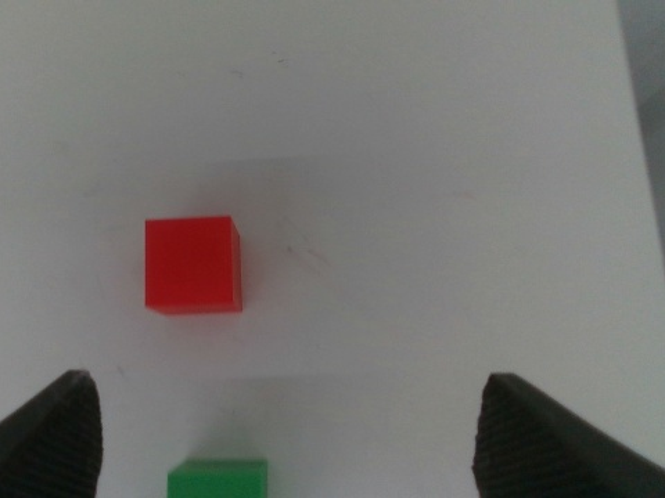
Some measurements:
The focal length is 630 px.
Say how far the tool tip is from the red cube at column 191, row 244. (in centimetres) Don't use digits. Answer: Twenty-three centimetres.
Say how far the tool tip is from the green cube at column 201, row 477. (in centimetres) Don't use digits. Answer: Twenty-three centimetres.
